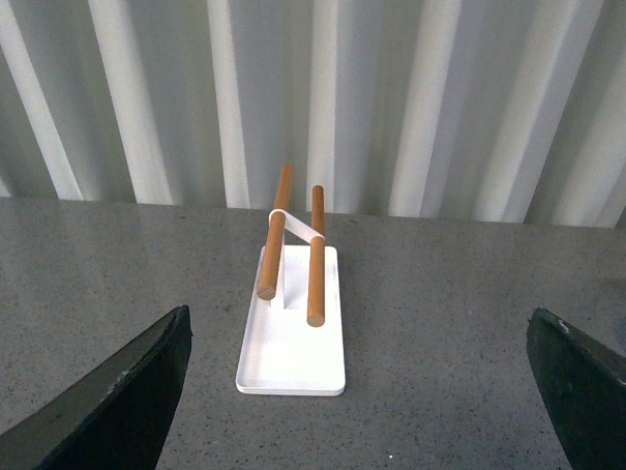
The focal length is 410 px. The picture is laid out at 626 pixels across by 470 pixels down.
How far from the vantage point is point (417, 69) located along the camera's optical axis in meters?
0.590

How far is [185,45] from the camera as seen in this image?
61.4cm

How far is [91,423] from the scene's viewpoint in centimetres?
6.3

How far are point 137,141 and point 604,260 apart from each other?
759 mm

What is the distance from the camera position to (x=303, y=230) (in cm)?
43.7

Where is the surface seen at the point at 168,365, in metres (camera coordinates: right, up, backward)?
(-0.030, -0.027, -0.086)

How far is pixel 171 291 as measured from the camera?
0.530 m

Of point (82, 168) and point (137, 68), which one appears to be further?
point (82, 168)

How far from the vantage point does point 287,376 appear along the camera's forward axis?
0.417 meters

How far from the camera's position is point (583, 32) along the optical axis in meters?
0.547

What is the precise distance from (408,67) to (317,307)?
1.373 ft

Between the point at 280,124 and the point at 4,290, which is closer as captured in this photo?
the point at 4,290

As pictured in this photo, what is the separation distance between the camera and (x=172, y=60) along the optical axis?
62.2 cm

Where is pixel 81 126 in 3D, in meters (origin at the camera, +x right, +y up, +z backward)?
(-0.380, 0.177, -0.678)

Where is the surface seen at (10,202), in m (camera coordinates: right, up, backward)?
(-0.534, 0.058, -0.730)

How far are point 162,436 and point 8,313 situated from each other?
1.713ft

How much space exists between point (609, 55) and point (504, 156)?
19.3cm

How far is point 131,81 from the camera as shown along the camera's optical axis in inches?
23.82

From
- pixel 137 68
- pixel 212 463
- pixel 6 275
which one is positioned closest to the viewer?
pixel 212 463

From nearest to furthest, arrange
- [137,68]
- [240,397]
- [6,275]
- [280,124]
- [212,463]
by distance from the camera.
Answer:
1. [212,463]
2. [240,397]
3. [6,275]
4. [137,68]
5. [280,124]

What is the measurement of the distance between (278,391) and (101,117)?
21.67 inches

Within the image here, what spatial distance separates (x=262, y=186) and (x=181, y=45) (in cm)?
24.9
